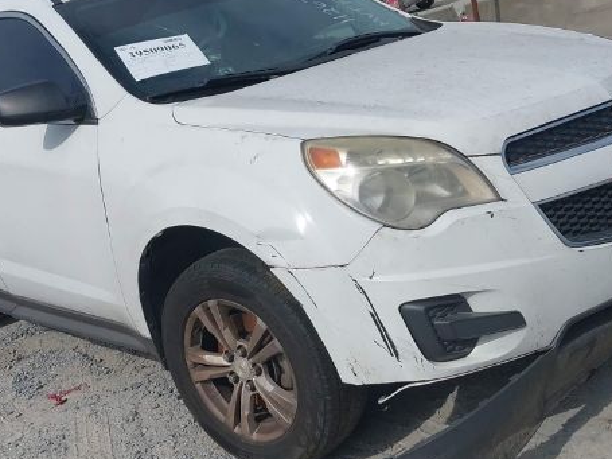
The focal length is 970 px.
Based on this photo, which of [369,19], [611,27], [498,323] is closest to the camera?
[498,323]

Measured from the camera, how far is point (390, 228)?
2850 millimetres

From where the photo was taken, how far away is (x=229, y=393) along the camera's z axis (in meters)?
3.53

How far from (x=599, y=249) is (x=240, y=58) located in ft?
5.35

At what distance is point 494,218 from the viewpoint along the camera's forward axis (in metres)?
2.86

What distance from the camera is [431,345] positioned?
2.88 meters

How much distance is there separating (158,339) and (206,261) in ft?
1.93

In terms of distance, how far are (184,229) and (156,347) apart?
61 centimetres

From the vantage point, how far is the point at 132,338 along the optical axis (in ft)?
12.6

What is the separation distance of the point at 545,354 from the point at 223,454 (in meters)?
1.39

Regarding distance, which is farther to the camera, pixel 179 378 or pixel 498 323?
pixel 179 378

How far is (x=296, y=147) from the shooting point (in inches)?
119

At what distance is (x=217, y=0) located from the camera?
4248mm

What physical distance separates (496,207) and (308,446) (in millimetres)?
1023

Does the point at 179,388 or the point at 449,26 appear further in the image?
the point at 449,26

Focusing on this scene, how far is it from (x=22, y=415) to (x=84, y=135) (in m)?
1.54

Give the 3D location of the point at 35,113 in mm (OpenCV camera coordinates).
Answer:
(-1009, -432, 3593)

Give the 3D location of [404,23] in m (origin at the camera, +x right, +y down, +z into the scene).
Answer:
(0.45, -0.94, 4.48)

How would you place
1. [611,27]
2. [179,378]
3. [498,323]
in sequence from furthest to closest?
[611,27]
[179,378]
[498,323]

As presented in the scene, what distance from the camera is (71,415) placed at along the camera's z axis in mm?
4379

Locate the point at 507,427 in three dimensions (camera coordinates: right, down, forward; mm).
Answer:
(613, 601, 2973)

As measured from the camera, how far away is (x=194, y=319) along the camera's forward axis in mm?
3438

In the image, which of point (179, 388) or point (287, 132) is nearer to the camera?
point (287, 132)
